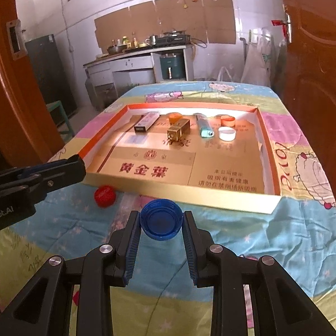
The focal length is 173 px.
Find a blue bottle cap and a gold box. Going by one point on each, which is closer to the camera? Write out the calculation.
Blue bottle cap: at (162, 219), depth ~ 11.7 cm
Gold box: at (178, 129), depth ~ 28.0 cm
Compare the depths: 11.7 < 28.0
Closer: blue bottle cap
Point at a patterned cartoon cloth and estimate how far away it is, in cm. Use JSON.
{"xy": [264, 231], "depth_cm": 15.6}
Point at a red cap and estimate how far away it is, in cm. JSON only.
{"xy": [105, 195], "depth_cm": 21.9}
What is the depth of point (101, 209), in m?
0.217
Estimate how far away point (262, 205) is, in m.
0.164
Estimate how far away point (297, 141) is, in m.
0.255
